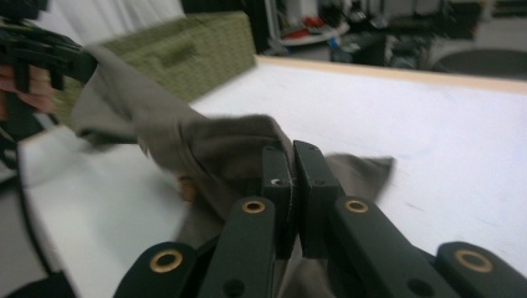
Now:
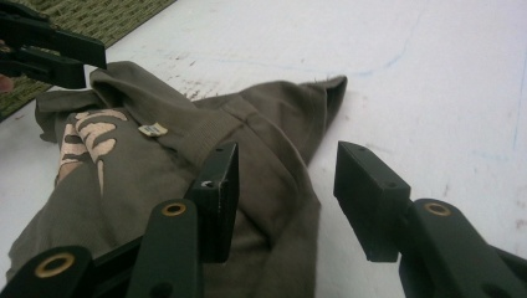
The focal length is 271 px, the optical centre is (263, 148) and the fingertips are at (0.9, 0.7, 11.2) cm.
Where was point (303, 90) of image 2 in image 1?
[364, 162]
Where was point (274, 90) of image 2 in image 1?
[344, 160]
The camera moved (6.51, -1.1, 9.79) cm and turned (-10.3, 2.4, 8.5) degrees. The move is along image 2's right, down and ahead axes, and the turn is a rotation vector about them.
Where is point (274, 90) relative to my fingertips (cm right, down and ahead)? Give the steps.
In image 1: (344, 160)
Lens distortion: small
Without the rotation = (344, 160) rotated by (10.3, -2.4, -8.5) degrees = (330, 100)
Shift in x = 330 - 274 = 56 px
Pixels from centre = 330 - 263 = 67 px
Depth = (focal length * move right - pixels from centre * move ahead) / shift = (271 * 6.51 - 67 * 9.79) / 56 = (1764.21 - 655.93) / 56 = 1108.28 / 56 = 19.8 cm
Right of the camera = (x - centre x) * depth / focal length = (274 - 263) * 19.8 / 271 = 0.8 cm
Down from the camera = (y - centre y) * depth / focal length = (90 - 148) * 19.8 / 271 = -4.2 cm
Offset = (right, down, depth) - fingertips = (0.8, -4.2, 19.8) - (0.9, 0.7, 11.2) = (-0.1, -4.9, 8.6) cm
Between the fingers? no
